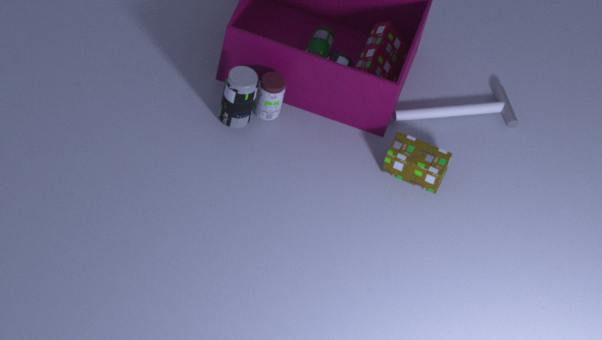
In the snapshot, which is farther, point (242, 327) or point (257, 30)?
point (257, 30)

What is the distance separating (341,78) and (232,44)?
9.95 inches

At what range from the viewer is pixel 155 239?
14.626 ft

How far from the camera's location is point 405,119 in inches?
188.65

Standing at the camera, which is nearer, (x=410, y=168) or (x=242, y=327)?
(x=242, y=327)

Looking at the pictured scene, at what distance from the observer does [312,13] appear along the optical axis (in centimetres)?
496.4

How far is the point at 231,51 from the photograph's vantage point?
471.1 centimetres

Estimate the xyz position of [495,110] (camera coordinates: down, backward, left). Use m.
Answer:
(-0.137, -4.853, -0.443)

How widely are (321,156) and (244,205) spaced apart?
0.24m

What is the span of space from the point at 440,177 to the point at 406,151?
0.310 feet

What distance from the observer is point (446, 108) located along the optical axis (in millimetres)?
4818

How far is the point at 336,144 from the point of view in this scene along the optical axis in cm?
472.3

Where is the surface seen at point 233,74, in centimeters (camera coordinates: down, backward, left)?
(-20.7, -461.7, 14.7)

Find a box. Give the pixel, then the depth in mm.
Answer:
(417,162), 4640 mm

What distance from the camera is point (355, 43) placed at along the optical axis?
4.94m

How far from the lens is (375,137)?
4756 mm

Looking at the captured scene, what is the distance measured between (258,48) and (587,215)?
0.82 meters

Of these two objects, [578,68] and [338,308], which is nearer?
[338,308]
